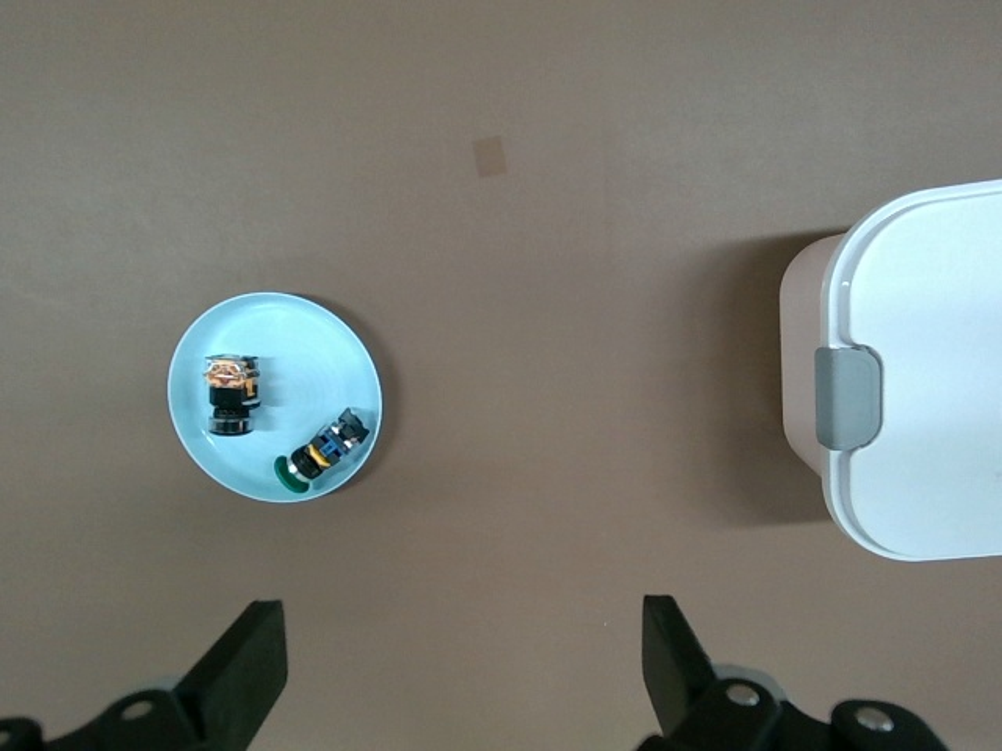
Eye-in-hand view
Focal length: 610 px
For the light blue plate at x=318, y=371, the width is 18.3 centimeters.
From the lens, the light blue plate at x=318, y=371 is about 52.8 centimeters away.
